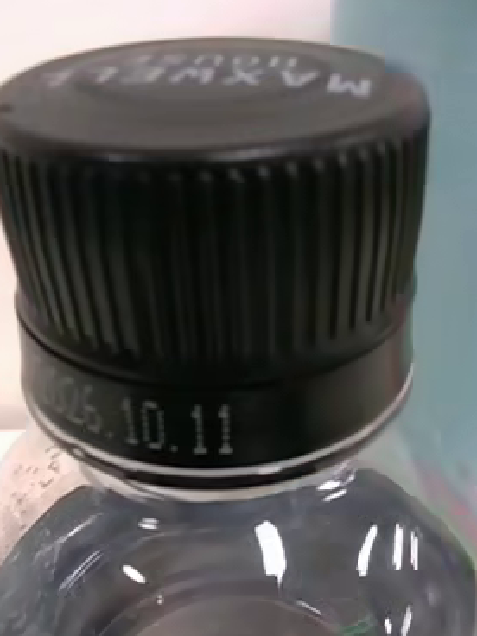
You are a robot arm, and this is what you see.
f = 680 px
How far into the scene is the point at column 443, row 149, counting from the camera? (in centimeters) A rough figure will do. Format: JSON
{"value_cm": 17}

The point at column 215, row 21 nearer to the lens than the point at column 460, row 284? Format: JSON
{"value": false}

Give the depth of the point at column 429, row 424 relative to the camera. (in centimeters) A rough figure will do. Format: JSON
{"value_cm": 20}

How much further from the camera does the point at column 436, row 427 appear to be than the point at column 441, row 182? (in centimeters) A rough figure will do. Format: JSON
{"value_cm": 3}

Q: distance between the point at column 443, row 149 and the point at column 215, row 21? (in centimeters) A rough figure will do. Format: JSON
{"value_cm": 14}

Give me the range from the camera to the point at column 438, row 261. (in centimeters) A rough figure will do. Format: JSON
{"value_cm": 18}

